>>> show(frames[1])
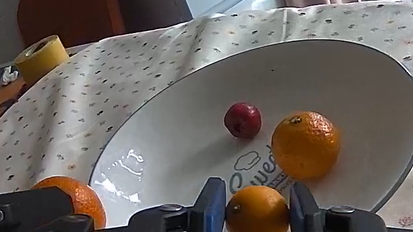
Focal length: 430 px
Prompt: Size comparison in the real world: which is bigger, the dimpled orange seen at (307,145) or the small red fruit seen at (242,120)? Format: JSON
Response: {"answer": "dimpled orange"}

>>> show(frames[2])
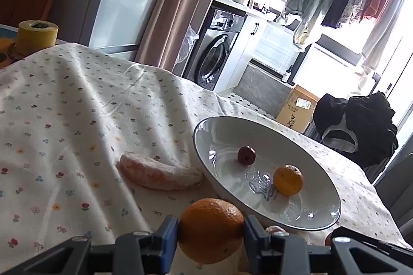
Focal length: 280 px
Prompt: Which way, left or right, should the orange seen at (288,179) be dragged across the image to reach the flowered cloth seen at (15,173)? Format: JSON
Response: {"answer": "left"}

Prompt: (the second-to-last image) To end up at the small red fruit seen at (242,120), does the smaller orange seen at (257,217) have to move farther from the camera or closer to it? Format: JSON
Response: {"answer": "farther"}

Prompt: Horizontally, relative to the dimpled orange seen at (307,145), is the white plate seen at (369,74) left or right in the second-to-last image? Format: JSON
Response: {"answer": "right"}

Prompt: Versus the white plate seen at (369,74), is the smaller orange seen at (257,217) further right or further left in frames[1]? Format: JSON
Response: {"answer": "left"}

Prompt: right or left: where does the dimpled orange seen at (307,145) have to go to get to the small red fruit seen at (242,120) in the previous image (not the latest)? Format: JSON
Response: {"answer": "left"}

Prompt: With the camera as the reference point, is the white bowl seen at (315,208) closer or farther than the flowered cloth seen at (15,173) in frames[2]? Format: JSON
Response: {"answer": "farther"}

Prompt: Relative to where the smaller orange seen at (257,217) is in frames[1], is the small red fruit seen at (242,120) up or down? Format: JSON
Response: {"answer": "up"}

